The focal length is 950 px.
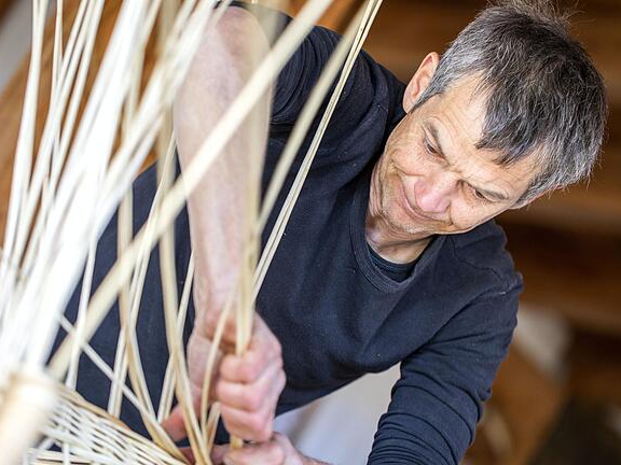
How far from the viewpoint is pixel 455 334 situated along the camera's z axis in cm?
118

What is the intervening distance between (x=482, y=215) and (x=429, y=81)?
0.52 ft

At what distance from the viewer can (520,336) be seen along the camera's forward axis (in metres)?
3.91

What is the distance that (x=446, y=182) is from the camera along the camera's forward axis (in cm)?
100

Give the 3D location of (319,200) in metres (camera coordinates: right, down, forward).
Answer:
(0.01, -0.04, 1.11)

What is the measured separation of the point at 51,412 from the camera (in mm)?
663

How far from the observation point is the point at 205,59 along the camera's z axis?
30.9 inches

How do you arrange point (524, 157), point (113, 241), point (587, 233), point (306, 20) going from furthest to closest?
point (587, 233), point (113, 241), point (524, 157), point (306, 20)

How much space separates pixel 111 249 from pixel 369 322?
1.08 feet

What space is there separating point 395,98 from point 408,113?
0.11 metres

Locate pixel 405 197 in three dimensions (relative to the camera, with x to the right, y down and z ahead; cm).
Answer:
(10, -4, 102)

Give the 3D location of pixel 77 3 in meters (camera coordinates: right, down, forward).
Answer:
(-0.37, -0.36, 1.48)

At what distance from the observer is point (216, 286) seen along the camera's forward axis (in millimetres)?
635

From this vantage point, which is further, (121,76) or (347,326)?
(347,326)

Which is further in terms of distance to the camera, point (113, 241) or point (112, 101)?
point (113, 241)

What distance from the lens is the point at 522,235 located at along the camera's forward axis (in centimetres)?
368

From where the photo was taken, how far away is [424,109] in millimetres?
1003

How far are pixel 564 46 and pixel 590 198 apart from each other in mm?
1820

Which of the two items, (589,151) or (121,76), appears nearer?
(121,76)

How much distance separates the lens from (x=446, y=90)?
98 centimetres

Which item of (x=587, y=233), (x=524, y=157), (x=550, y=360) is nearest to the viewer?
(x=524, y=157)

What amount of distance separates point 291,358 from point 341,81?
40 cm

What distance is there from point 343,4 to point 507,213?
184cm
